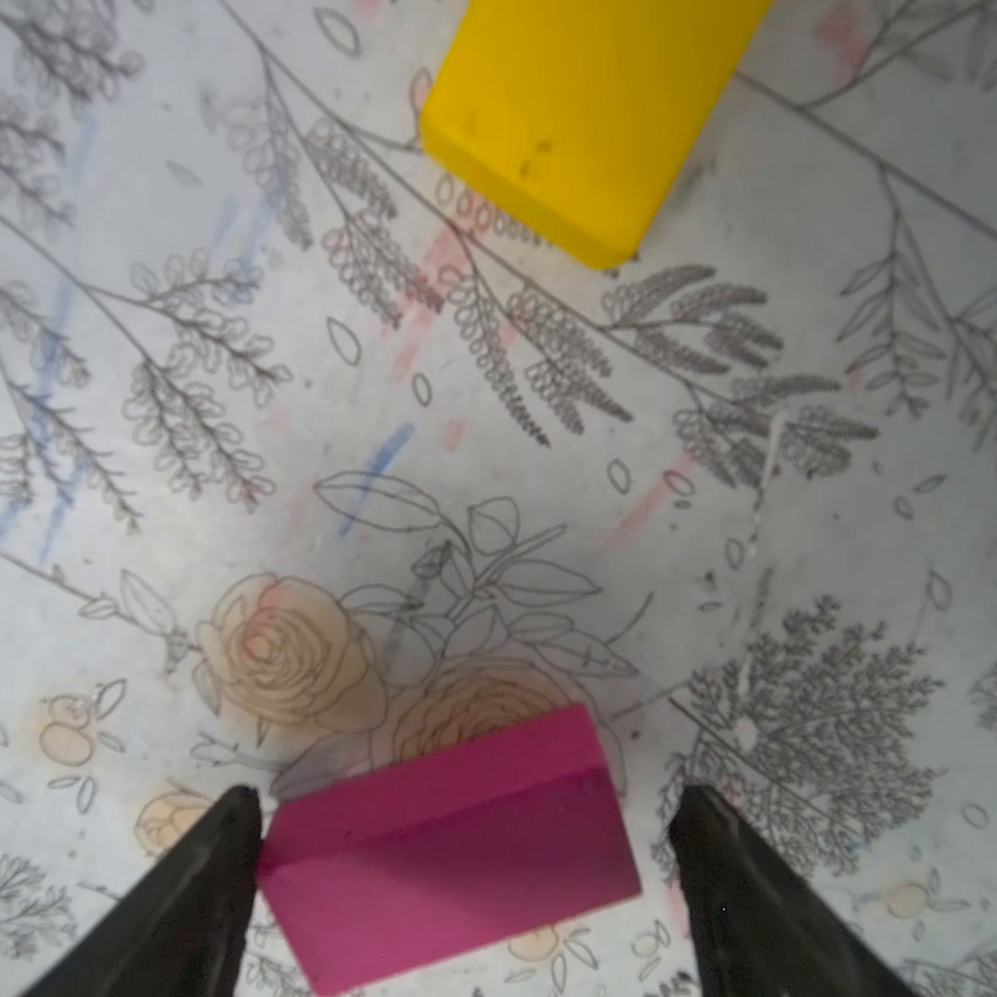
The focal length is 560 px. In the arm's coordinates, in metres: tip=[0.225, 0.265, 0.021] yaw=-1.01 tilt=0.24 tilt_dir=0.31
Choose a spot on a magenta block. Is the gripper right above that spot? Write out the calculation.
Magenta block: at (469, 846)
Going straight down, the gripper lands at: (473, 816)
Offset right in the image ~ -0.001 m
Offset up in the image ~ -0.002 m
Image right, in the arm's axes = (cos(yaw), sin(yaw)) = (cos(-1.01), sin(-1.01)) = (0.532, -0.847)
Image up, in the arm's axes = (-sin(yaw), cos(yaw)) = (0.847, 0.532)
Move = offset right * image right + offset up * image up = -0.001 * (0.532, -0.847) + (-0.002) * (0.847, 0.532) = (-0.002, 0.000) m
New position = tip + move = (0.225, 0.265) + (-0.002, 0.000) = (0.223, 0.265) m
Length of the move = sqrt((-0.002)**2 + 0.000**2) = 0.002 m
Lined up (within 0.02 m)? 0.002 < 0.02, so yes
